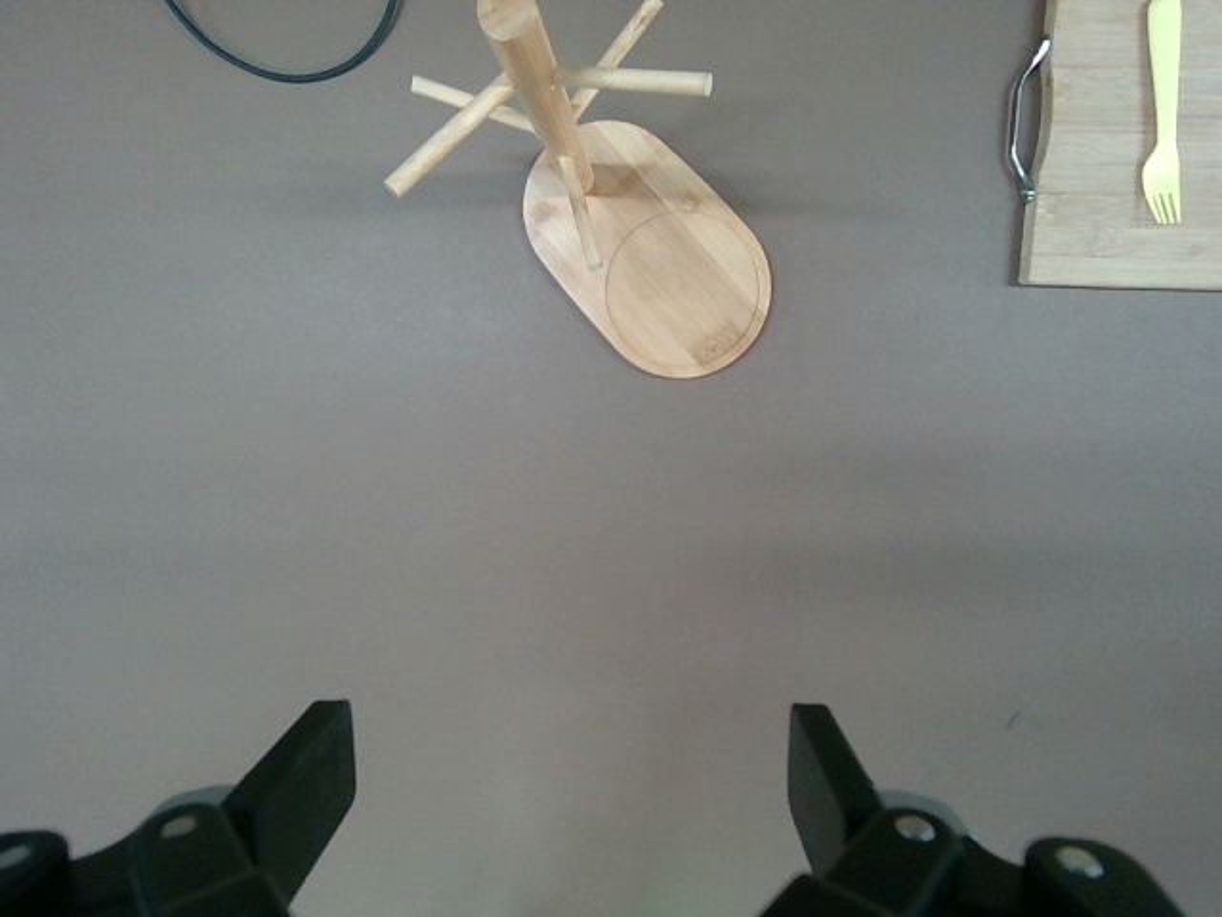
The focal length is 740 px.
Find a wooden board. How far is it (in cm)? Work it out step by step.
Position in the image: (676, 297)
Opposite edges: (581, 310), (712, 191)
Apparent size = sqrt((712 - 581)^2 + (310 - 191)^2) = 177 px
True size ≈ 13.6 cm
Depth = focal length * true size / apparent size = 740 * 13.6 / 177 = 56.9 cm
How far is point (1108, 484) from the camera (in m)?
0.59
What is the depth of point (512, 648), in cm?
63.4
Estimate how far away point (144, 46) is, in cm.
58.1
